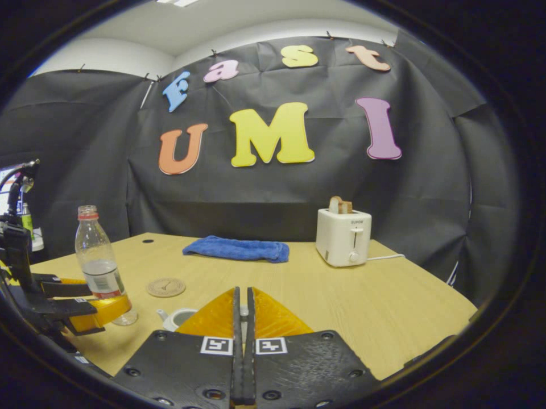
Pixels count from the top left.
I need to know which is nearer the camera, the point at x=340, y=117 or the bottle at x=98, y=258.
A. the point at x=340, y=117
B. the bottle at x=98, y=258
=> B
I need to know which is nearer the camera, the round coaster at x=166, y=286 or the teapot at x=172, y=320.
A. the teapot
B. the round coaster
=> A
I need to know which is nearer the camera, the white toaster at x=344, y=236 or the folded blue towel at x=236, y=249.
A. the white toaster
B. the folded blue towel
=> A
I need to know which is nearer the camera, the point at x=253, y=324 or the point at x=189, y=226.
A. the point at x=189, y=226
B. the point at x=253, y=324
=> B
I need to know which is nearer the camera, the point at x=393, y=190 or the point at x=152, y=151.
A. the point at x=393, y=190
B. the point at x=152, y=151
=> A
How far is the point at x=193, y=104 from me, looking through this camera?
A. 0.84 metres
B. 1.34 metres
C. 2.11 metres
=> A
